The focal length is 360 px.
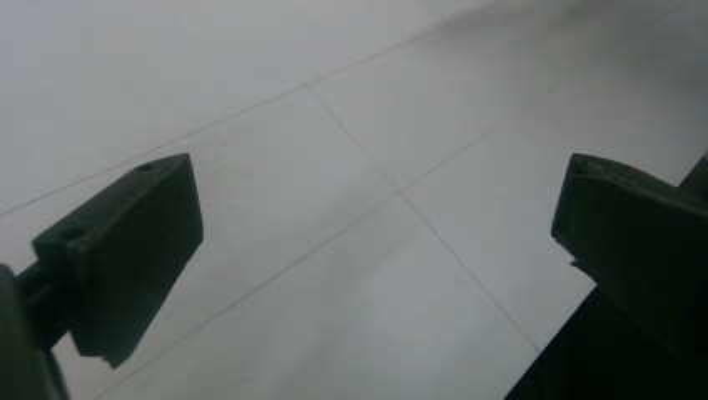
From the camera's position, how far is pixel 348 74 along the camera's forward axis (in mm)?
243

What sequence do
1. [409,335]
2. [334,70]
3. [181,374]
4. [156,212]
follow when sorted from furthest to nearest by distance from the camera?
1. [334,70]
2. [409,335]
3. [181,374]
4. [156,212]

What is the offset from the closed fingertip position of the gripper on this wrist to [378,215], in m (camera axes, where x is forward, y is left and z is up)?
(0.090, -0.008, -0.013)

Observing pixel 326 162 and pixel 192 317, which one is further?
pixel 326 162

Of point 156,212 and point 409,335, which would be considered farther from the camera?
point 409,335

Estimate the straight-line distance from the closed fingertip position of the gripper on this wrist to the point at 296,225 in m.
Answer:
0.087

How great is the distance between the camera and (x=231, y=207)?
18.4cm

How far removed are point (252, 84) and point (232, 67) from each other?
0.018 m

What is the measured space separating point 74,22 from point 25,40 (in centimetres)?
2.7

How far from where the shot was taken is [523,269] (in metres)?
0.200

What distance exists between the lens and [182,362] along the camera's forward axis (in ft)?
0.485

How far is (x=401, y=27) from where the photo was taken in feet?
0.908

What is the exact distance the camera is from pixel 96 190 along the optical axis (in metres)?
0.174

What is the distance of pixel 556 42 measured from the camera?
1.011 ft

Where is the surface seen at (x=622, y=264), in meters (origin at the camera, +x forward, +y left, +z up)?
(0.069, -0.051, -0.012)

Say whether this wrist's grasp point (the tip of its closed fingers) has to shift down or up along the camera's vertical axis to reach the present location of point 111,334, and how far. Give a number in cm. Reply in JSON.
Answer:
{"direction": "down", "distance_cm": 2.7}

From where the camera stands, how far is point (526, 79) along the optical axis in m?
0.277

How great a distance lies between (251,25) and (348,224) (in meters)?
0.158

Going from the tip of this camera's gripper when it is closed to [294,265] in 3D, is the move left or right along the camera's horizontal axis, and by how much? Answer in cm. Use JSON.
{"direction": "left", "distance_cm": 3.4}

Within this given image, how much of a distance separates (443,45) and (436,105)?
6.4 centimetres

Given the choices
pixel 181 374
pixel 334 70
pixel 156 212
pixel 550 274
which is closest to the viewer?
pixel 156 212

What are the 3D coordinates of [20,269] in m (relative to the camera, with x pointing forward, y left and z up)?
(0.152, 0.141, -0.029)

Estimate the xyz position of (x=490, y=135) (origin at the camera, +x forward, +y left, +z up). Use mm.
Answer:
(243, -91, 43)

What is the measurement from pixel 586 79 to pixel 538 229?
0.528ft

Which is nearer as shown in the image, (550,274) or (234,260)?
(234,260)

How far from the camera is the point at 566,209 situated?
0.082 metres

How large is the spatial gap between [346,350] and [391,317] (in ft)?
0.087
